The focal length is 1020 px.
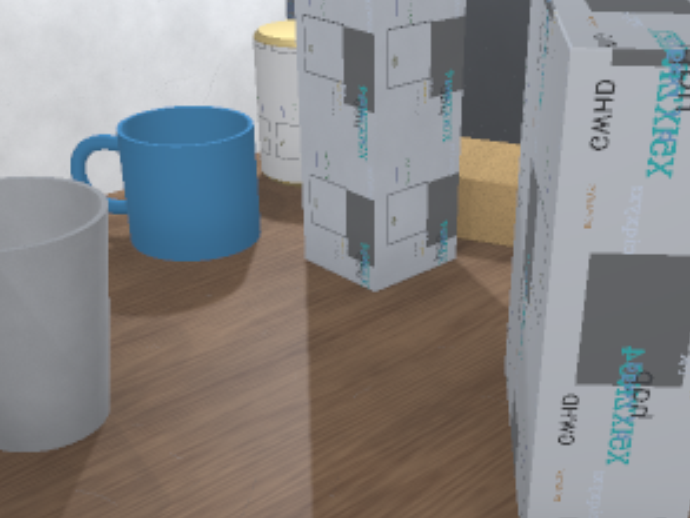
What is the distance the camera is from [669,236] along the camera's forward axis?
13.17 inches

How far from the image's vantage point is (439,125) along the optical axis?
619 millimetres

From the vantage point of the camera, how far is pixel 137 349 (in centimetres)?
56.6

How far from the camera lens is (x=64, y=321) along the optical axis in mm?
453

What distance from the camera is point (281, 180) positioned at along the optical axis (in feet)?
2.597

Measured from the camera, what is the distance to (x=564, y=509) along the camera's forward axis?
0.385 meters

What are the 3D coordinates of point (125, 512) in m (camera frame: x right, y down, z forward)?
(-0.094, 0.109, 0.436)

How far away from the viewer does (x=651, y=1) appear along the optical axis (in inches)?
14.89

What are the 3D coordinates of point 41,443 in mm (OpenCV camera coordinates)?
(-141, 86, 477)

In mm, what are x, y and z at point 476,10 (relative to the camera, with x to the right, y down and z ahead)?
(120, -221, 936)

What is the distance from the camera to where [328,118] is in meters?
0.611

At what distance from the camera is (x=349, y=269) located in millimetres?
638
